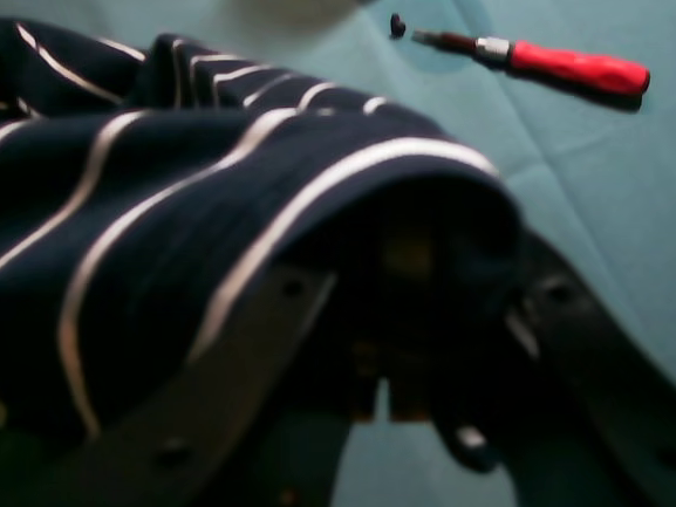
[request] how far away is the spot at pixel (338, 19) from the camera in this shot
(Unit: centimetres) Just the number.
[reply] 39.8
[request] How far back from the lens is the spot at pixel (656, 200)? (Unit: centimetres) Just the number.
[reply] 33.8
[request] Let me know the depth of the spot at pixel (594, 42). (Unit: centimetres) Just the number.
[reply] 37.8
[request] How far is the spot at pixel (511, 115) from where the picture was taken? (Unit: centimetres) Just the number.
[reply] 36.4
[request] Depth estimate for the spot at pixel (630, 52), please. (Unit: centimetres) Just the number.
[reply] 37.4
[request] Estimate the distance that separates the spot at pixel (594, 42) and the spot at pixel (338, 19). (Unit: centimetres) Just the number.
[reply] 16.2
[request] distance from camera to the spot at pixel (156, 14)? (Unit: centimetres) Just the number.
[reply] 40.6
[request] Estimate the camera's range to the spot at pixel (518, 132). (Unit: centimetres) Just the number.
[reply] 36.0
